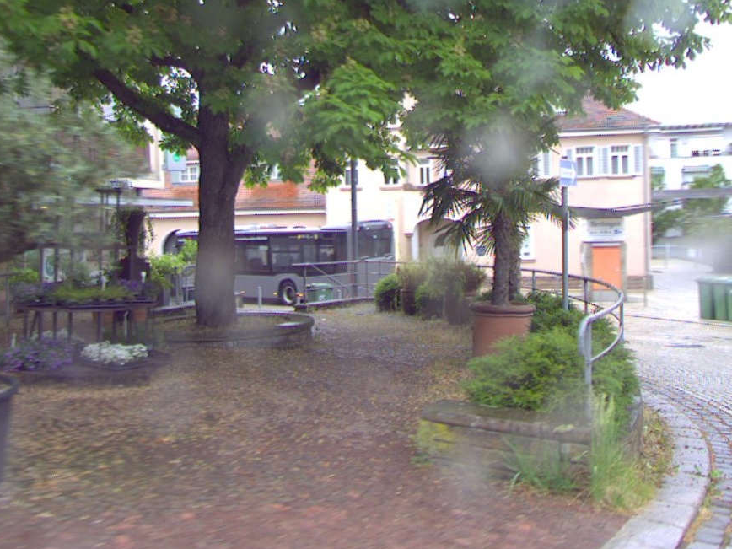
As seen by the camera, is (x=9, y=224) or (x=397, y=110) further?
(x=397, y=110)

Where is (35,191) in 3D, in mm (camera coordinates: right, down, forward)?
(-1757, -423, 4274)

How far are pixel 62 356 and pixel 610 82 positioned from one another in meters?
9.52

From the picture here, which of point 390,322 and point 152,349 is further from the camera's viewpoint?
point 390,322

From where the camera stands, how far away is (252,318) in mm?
10092

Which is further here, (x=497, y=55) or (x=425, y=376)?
(x=425, y=376)

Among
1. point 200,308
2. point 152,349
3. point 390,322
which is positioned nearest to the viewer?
point 152,349

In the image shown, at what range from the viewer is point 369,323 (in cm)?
1311

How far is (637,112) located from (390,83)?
34611mm

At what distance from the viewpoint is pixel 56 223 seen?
4.48m

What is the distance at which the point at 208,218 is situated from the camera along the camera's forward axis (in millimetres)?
10664

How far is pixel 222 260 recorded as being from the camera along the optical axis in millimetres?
10785

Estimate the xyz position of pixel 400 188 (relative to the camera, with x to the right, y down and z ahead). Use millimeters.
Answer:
(1598, -4029, 40446)

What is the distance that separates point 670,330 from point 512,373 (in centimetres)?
1414

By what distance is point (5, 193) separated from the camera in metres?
4.53

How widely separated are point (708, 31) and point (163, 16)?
5.47m

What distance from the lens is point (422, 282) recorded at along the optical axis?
1526 cm

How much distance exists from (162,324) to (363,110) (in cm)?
454

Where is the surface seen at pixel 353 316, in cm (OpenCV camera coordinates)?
(-24, 69, 1452)

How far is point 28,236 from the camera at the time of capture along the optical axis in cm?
498

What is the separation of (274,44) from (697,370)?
25.8 ft

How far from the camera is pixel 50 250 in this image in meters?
4.59

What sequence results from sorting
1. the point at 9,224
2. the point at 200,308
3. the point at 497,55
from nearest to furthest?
the point at 9,224 < the point at 497,55 < the point at 200,308
